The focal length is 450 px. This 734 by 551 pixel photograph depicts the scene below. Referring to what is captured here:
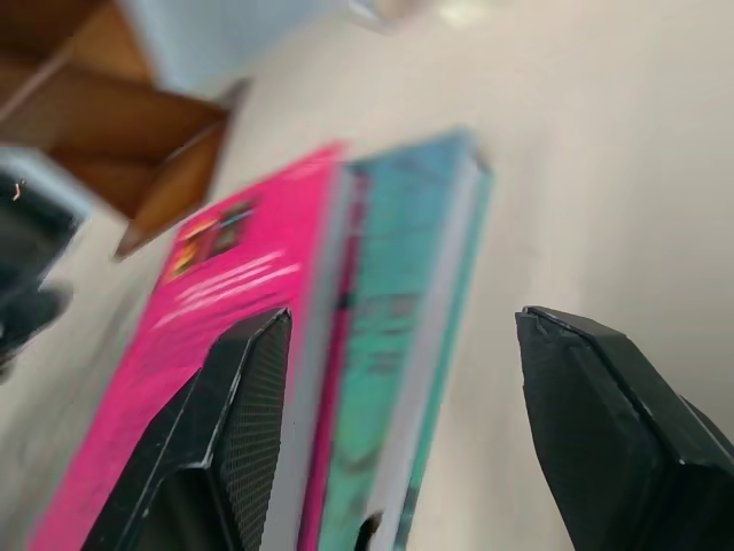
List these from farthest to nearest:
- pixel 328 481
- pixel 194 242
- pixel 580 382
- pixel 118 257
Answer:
pixel 118 257 → pixel 194 242 → pixel 328 481 → pixel 580 382

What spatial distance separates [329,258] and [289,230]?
1.24 inches

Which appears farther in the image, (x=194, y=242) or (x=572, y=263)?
(x=194, y=242)

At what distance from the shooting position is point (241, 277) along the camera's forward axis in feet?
0.741

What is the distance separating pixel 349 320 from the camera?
195 mm

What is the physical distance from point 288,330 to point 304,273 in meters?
0.088

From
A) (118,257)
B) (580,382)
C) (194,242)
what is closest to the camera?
(580,382)

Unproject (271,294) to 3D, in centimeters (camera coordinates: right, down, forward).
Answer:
(-4.0, 0.9, 19.9)

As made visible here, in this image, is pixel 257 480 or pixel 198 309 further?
pixel 198 309

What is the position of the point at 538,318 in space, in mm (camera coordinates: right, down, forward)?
(36, 9, 92)

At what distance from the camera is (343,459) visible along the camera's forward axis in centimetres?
15.7

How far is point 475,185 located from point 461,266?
0.042 meters

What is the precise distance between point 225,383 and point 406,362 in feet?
0.351

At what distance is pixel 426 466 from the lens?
171 millimetres

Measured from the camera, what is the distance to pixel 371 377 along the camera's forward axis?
0.172 metres

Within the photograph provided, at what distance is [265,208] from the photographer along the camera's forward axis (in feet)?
0.832

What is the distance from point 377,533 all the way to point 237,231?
0.176m

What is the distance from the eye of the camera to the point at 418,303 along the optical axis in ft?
0.585

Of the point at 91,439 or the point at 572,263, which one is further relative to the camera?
the point at 91,439

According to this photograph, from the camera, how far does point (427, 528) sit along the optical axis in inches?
6.26

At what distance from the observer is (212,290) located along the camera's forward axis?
23.8 centimetres

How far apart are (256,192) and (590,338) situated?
0.233 meters

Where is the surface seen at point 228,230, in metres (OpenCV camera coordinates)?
(-0.080, -0.026, 0.269)
